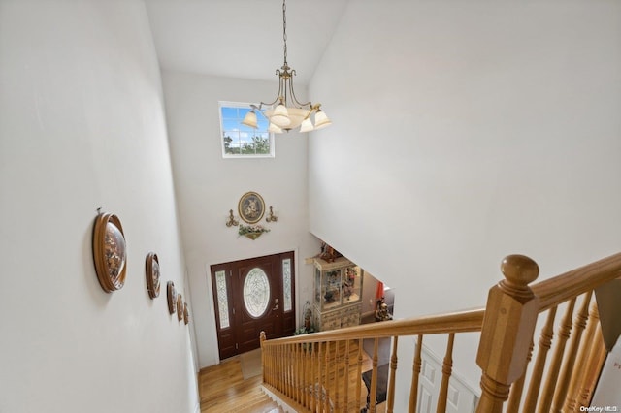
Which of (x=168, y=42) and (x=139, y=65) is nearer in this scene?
(x=139, y=65)

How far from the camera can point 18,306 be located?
542 millimetres

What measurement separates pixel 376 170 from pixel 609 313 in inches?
94.3

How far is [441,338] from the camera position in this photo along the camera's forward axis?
7.72ft

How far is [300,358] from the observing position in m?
2.32

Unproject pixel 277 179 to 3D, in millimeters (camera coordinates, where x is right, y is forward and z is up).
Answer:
(-603, 4723, 495)

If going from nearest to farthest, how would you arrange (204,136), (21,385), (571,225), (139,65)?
(21,385)
(571,225)
(139,65)
(204,136)

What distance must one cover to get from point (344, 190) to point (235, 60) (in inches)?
98.8

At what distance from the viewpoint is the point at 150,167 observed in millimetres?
2168

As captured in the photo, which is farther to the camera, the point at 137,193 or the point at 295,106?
the point at 295,106

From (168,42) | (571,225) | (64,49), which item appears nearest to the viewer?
(64,49)

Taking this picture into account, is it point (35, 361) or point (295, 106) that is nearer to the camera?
point (35, 361)

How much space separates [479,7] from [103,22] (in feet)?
7.81

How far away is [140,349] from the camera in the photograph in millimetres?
1311

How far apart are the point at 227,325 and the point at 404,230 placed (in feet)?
13.4

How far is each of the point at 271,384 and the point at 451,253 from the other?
307 centimetres

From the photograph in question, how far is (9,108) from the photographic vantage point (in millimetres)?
570

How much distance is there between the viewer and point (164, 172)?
9.67ft

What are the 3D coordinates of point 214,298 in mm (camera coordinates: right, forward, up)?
(-1800, 4797, -1727)

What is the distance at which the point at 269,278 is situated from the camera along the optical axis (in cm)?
520

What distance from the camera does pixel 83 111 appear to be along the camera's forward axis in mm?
963

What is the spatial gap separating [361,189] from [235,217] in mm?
2384

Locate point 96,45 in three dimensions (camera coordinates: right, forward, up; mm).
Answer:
(-970, 1155, 733)
